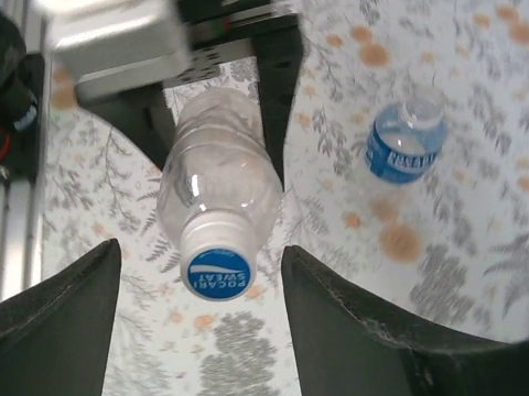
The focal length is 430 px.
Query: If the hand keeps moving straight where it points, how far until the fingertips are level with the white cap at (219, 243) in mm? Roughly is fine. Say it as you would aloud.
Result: Nine millimetres
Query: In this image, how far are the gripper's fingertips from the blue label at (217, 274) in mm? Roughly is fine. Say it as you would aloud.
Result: Nineteen millimetres
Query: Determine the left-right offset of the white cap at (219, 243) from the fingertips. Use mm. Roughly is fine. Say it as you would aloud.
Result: Seven millimetres to the right
